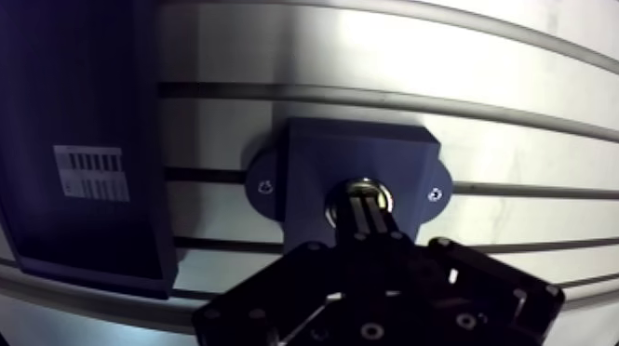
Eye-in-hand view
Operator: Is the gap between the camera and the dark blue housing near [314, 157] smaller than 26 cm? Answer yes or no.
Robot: yes
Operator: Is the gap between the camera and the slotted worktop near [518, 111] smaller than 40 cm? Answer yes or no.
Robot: yes
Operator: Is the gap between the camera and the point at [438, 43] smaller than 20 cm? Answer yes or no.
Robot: yes
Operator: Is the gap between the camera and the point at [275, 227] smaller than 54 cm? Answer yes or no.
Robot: yes
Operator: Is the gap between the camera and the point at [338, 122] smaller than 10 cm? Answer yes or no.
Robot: no
